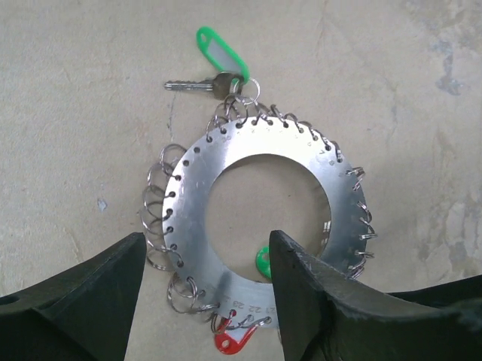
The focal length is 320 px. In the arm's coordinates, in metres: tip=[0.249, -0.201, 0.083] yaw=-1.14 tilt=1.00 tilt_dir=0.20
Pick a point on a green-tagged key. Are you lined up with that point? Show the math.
Green-tagged key: pixel (216, 50)
Going straight down, the gripper lands at: (179, 235)
Offset right in the image ≈ 0.024 m
Offset up in the image ≈ 0.132 m
Image right, in the arm's axes = (cos(yaw), sin(yaw)) = (cos(-1.14), sin(-1.14)) = (0.418, -0.909)
Image up, in the arm's axes = (-sin(yaw), cos(yaw)) = (0.909, 0.418)
Move = offset right × image right + offset up × image up = 0.024 × (0.418, -0.909) + 0.132 × (0.909, 0.418) = (0.130, 0.033) m
Target = tip + move = (0.249, -0.201) + (0.130, 0.033) = (0.379, -0.168) m
Distance to move = √(0.130² + 0.033²) = 0.134 m
Lined up (within 0.02 m)? 0.134 ≥ 0.02, so no
